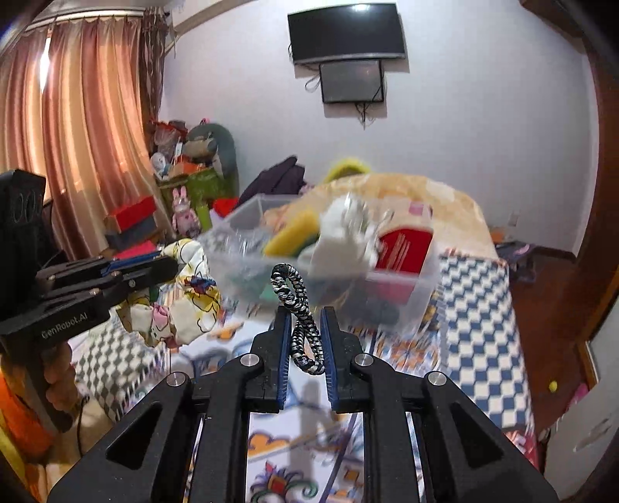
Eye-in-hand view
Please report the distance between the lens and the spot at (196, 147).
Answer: 1601 mm.
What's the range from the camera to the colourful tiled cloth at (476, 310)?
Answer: 209 mm.
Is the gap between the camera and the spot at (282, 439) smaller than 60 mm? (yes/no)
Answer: No.
